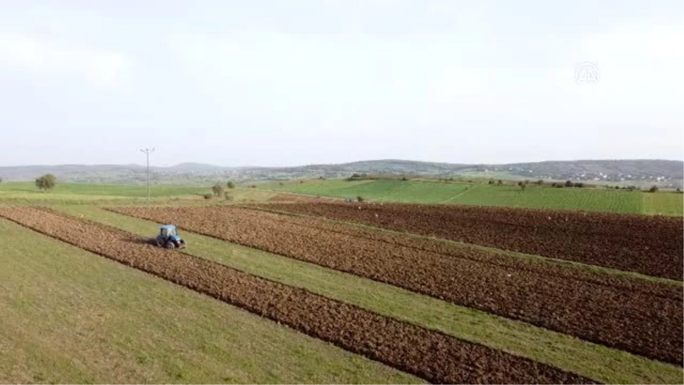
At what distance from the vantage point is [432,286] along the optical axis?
28.1 m

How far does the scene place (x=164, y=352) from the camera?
58.7 ft

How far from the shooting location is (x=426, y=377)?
16.7m

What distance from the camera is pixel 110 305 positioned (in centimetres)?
2317

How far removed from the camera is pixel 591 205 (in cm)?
7644

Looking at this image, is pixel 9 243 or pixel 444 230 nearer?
pixel 9 243

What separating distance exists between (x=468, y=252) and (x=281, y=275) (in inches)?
611

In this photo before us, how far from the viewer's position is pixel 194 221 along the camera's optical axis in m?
53.7

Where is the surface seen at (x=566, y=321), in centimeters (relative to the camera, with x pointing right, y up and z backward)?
(952, -547, -2269)

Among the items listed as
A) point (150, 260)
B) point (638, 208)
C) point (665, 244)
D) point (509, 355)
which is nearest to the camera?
point (509, 355)

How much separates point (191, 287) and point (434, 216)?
39131 millimetres

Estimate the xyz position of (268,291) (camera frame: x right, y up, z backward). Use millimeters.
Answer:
(-3583, -4852, -26141)

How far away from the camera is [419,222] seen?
56.2m

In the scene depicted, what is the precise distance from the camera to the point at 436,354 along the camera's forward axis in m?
18.4

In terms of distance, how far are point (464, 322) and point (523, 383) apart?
5.97 m

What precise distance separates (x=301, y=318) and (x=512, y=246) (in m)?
25.5

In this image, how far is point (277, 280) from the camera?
29.0 m

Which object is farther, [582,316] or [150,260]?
[150,260]

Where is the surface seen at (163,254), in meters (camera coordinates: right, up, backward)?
(-11.78, -4.07, -35.34)

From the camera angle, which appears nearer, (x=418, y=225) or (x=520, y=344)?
(x=520, y=344)

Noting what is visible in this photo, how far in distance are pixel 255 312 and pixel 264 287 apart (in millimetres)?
4206

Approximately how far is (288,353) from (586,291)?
17.5 metres

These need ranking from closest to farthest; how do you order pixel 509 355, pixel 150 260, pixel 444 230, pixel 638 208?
pixel 509 355, pixel 150 260, pixel 444 230, pixel 638 208
